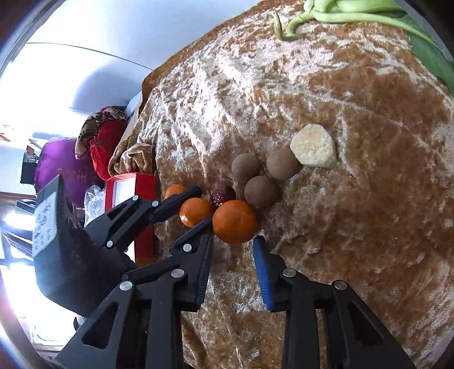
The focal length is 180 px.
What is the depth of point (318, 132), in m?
0.09
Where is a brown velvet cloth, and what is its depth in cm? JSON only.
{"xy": [371, 222], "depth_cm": 7.6}
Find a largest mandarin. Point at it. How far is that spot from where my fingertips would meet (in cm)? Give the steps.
Where the fingertips would meet: at (233, 242), depth: about 12.9 cm
Largest mandarin: at (235, 224), depth: about 12.2 cm
Ahead = object depth - fingertip depth = 12.2 - 12.9 = -0.7 cm
Right of the fingertips: about 0.2 cm
Down from the fingertips: about -1.5 cm
Distance = sqrt(ahead^2 + right^2 + down^2) = sqrt((-0.7)^2 + 0.2^2 + (-1.5)^2) = 1.7 cm
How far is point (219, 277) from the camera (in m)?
0.15
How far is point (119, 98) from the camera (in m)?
0.39
